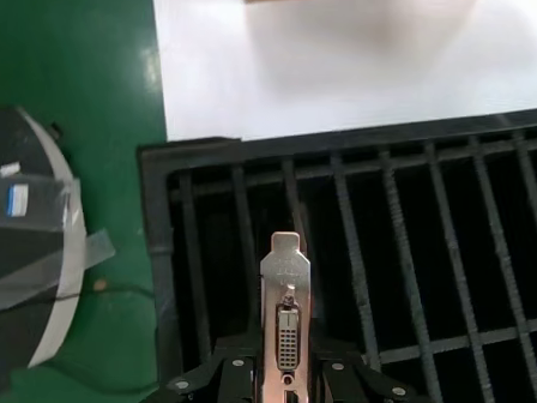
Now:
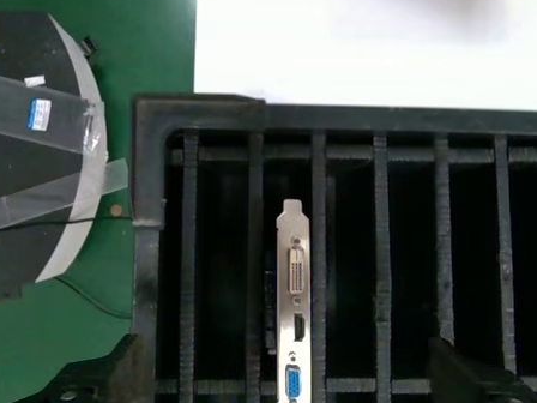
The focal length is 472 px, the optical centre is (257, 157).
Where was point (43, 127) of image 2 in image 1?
[22, 212]
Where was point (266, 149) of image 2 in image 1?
[247, 178]
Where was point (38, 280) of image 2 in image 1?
[31, 364]
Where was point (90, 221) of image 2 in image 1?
[76, 297]
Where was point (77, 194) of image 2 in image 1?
[62, 270]
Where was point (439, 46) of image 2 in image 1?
[372, 83]
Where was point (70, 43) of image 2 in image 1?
[39, 130]
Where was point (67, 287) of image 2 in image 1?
[58, 371]
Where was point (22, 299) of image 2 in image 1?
[13, 392]
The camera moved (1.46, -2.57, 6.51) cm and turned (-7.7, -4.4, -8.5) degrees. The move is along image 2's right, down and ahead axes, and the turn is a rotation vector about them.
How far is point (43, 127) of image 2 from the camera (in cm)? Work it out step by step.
Same point in image 1: (22, 212)
Lens distortion: small
Corrected for the turn = (22, 212) rotated by (7.7, 4.4, 8.5) degrees = (65, 116)
Disparity in x = 65 - 43 = 22 px
Pixels from centre = 65 - 257 = -192 px
Depth = (focal length * move right - pixels from centre * move ahead) / disparity = (472 * 1.46 - (-192) * 6.51) / 22 = (689.12 - (-1249.92)) / 22 = 1939.04 / 22 = 88.1 cm
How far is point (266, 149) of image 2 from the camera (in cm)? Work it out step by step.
Same point in image 1: (247, 178)
Lens distortion: small
Corrected for the turn = (247, 178) rotated by (7.7, 4.4, 8.5) degrees = (285, 116)
Disparity in y = 116 - 149 = -33 px
Pixels from centre = 116 - 157 = -41 px
Depth = (focal length * move down - pixels from centre * move ahead) / disparity = (472 * (-2.57) - (-41) * 6.51) / (-33) = (-1213.04 - (-266.91)) / (-33) = -946.13 / (-33) = 28.7 cm
